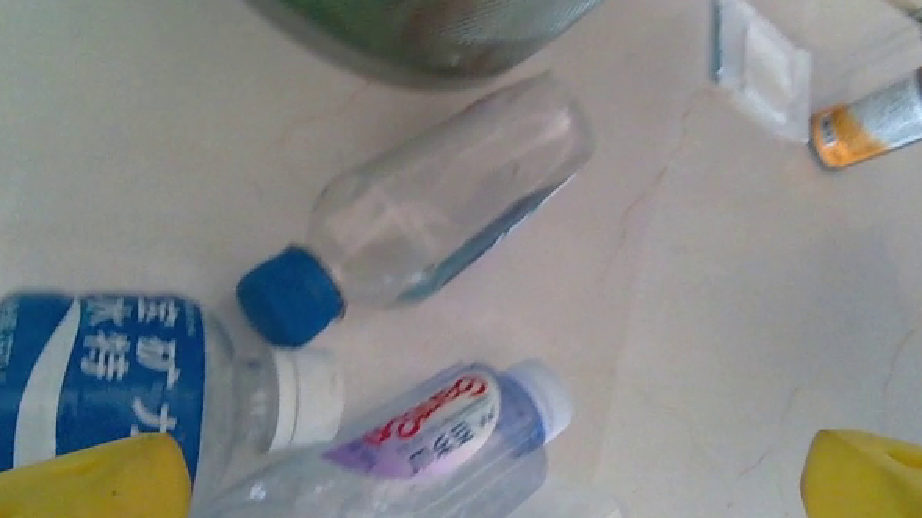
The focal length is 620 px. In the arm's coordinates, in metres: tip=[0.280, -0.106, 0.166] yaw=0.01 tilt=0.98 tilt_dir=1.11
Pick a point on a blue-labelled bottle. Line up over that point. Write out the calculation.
Blue-labelled bottle: pixel (130, 385)
Going straight down, the gripper lands at: (283, 476)
Error right in the image ≈ -0.045 m
Error up in the image ≈ 0.019 m
Image right, in the arm's axes = (cos(yaw), sin(yaw)) = (cos(0.01), sin(0.01)) = (1.000, 0.010)
Image up, in the arm's axes = (-sin(yaw), cos(yaw)) = (-0.010, 1.000)
Move = error right × image right + error up × image up = -0.045 × (1.000, 0.010) + 0.019 × (-0.010, 1.000) = (-0.045, 0.019) m
Goal = tip + move = (0.280, -0.106) + (-0.045, 0.019) = (0.235, -0.087) m
Length of the move = √((-0.045)² + 0.019²) = 0.049 m
Lined up before moving (within 0.02 m)? 0.049 ≥ 0.02, so no
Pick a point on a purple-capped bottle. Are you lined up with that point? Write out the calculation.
Purple-capped bottle: pixel (381, 478)
Going straight down, the gripper lands at: (283, 476)
Error right in the image ≈ 0.027 m
Error up in the image ≈ 0.000 m
Image right, in the arm's axes = (cos(yaw), sin(yaw)) = (cos(0.01), sin(0.01)) = (1.000, 0.010)
Image up, in the arm's axes = (-sin(yaw), cos(yaw)) = (-0.010, 1.000)
Move = error right × image right + error up × image up = 0.027 × (1.000, 0.010) + 0.000 × (-0.010, 1.000) = (0.027, 0.000) m
Goal = tip + move = (0.280, -0.106) + (0.027, 0.000) = (0.307, -0.106) m
Length of the move = √(0.027² + 0.000²) = 0.027 m
Lined up (within 0.02 m)? 0.027 ≥ 0.02, so no
